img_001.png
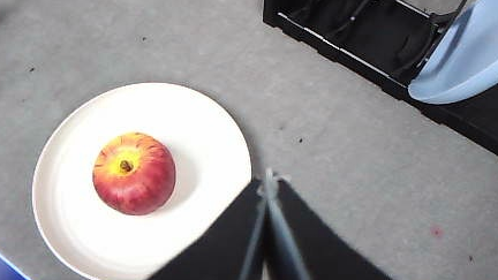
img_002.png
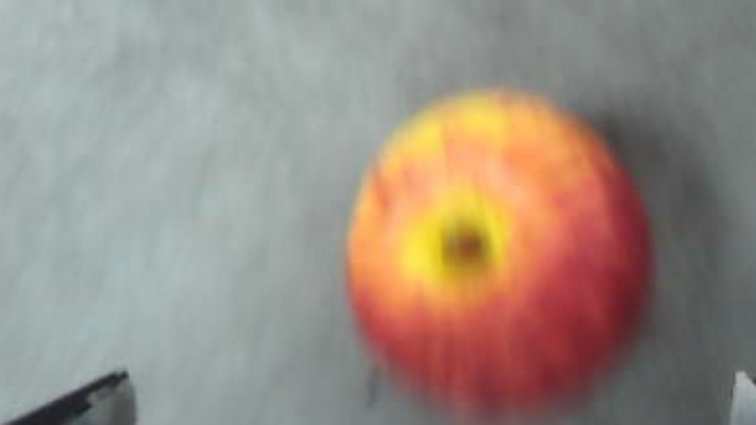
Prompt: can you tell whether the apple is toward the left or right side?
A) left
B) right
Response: B) right

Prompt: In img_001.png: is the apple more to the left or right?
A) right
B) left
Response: B) left

